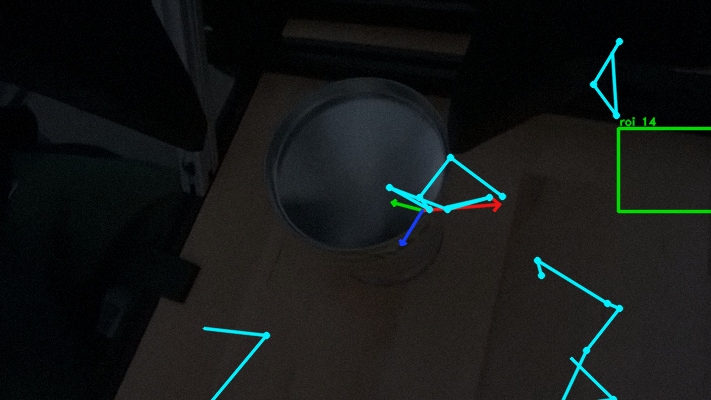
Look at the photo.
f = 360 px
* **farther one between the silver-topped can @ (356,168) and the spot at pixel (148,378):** the spot at pixel (148,378)
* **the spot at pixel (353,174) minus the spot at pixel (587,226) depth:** -2.6 inches
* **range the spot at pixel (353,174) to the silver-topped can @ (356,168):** 0.1 inches
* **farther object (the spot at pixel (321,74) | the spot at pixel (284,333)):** the spot at pixel (321,74)
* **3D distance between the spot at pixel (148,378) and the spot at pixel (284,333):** 3.5 inches
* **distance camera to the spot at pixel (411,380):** 7.3 inches
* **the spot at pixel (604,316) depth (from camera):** 7.0 inches
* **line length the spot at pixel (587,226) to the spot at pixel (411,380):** 4.9 inches
